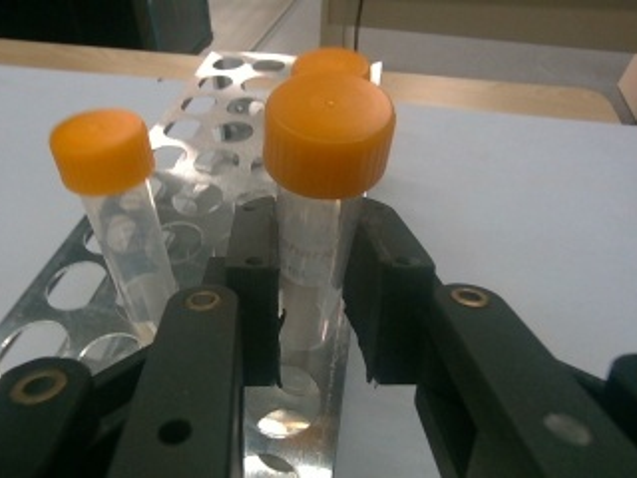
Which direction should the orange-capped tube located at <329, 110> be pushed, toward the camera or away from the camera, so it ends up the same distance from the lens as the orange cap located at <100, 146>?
away from the camera
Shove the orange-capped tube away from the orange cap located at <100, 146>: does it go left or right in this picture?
right
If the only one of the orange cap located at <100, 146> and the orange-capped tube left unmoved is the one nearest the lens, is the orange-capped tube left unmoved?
yes
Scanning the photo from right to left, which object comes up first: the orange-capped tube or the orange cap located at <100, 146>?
the orange-capped tube
